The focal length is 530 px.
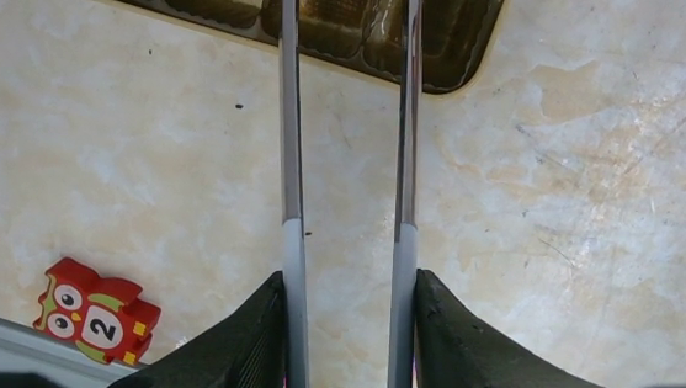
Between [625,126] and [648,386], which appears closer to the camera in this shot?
[625,126]

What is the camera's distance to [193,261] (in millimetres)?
322

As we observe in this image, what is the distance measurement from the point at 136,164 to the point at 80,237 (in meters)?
0.065

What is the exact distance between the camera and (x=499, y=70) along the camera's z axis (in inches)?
10.30

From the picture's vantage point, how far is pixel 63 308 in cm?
32.5

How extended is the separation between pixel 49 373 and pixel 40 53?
0.710 ft

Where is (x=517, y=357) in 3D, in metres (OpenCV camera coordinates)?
(0.028, 0.027, 0.085)

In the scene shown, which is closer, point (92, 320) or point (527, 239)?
point (527, 239)

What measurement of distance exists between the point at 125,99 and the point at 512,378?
27.3 centimetres

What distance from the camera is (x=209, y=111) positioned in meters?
0.289

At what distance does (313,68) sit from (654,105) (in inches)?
6.65

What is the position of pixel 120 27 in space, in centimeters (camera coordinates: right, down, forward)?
(-11.6, -8.6, 28.1)

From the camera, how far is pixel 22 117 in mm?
306

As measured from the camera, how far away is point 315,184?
0.294 metres

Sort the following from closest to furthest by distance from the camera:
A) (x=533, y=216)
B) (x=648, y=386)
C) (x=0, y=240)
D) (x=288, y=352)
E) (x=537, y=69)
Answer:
(x=288, y=352), (x=537, y=69), (x=533, y=216), (x=648, y=386), (x=0, y=240)

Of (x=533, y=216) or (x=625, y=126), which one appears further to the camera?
(x=533, y=216)

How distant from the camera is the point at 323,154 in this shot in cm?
28.8

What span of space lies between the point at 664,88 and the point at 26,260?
378mm

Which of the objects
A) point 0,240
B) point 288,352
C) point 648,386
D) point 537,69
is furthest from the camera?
point 0,240

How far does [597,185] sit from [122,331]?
0.941 ft

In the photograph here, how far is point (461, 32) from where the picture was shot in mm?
246

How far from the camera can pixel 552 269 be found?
292 mm

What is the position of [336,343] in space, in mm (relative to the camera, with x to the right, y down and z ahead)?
(-4, 93, 327)
